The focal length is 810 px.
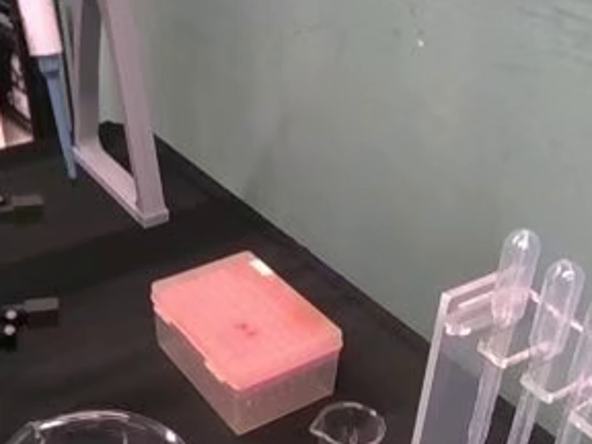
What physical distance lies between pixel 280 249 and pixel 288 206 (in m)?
0.562

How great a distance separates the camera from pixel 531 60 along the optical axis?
814 millimetres

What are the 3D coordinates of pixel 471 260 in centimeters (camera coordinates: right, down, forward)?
(20.2, 4.6, 95.7)

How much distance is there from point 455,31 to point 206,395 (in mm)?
520

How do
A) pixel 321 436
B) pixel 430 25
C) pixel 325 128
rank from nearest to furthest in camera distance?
pixel 321 436 → pixel 430 25 → pixel 325 128

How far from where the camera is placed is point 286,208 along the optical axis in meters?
1.280

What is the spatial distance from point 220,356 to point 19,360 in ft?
0.545

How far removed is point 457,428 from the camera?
0.379 metres

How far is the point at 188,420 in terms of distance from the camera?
1.724 feet

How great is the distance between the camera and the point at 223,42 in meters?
1.295

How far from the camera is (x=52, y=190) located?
79.1 cm

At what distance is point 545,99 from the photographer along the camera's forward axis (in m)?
0.812

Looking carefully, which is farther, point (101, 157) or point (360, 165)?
point (360, 165)

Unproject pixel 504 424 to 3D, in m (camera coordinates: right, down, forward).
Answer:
(0.139, 0.136, 0.541)

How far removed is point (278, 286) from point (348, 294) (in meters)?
0.105

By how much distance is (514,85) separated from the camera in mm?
838

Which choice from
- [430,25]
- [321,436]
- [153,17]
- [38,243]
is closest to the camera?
[321,436]

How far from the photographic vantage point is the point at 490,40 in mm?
849

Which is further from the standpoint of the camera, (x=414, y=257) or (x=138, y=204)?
(x=414, y=257)

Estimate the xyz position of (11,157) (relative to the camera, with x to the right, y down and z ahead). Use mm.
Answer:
(-300, -68, 846)

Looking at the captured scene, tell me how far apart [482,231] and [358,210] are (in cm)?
22.7

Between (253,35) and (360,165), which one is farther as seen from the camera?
(253,35)

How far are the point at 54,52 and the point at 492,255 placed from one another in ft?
1.743
